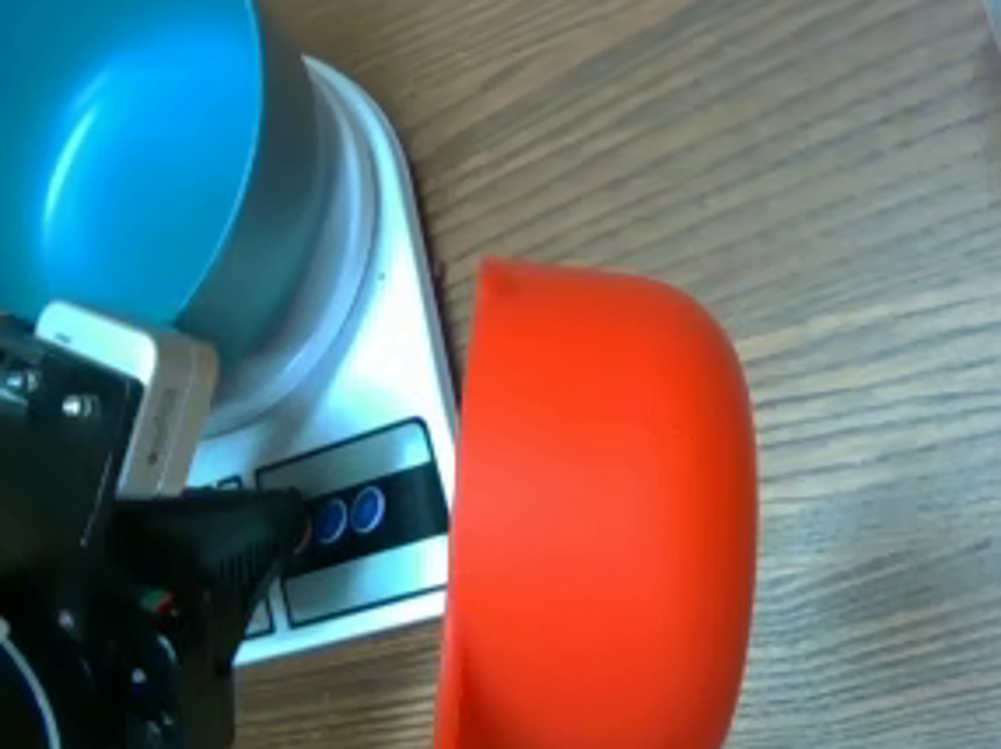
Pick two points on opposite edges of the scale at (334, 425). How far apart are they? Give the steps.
Actual size ≈ 19.5 cm
Edges: (312, 649), (344, 80)
Size in pixels = √((344 - 312)² + (649 - 80)²) = 570 px
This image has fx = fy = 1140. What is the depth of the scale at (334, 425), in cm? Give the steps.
Distance from the camera = focal length · actual size / size in pixels = 1140 · 19.5 / 570 = 39.0 cm
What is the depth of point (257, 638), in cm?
39.0
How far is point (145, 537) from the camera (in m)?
0.296
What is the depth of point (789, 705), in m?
0.324
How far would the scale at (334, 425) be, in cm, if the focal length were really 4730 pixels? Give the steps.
Distance from the camera = focal length · actual size / size in pixels = 4730 · 19.5 / 570 = 161.8 cm
